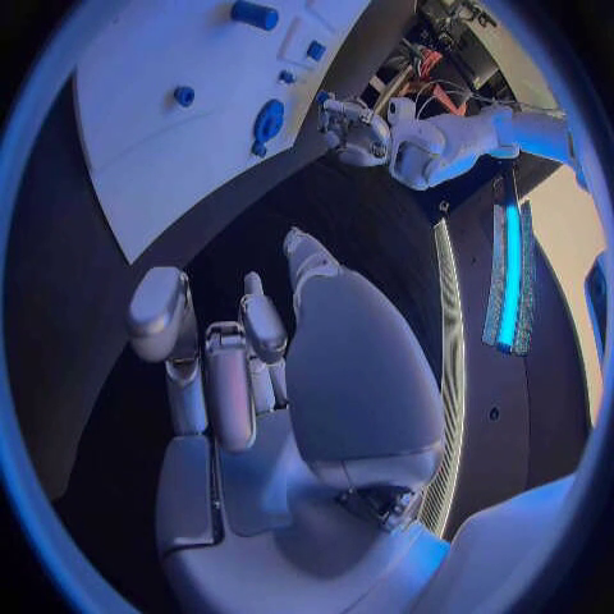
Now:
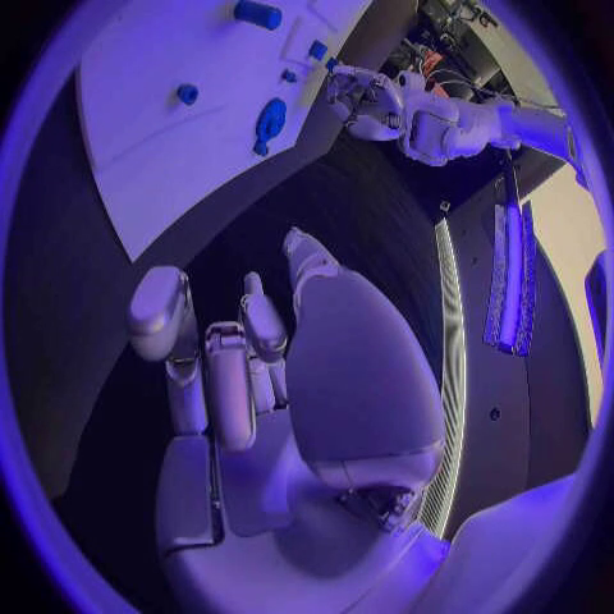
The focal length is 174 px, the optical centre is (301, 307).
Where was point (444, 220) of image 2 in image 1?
[443, 220]
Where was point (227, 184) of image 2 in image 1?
[226, 185]
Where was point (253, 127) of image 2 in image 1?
[251, 128]
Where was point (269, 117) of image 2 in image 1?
[266, 118]
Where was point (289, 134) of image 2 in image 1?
[288, 135]
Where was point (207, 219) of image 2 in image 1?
[207, 219]
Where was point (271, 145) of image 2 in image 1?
[270, 145]
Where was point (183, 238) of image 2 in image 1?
[182, 239]
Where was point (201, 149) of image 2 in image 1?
[200, 149]
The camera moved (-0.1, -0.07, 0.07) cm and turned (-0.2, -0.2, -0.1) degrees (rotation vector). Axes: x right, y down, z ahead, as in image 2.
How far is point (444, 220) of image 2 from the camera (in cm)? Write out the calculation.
In image 1: (443, 220)
Lens distortion: too large to triangulate
Depth: about 200.2 cm
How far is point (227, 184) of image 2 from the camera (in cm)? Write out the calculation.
In image 1: (226, 185)
Lens distortion: too large to triangulate
Depth: about 25.5 cm
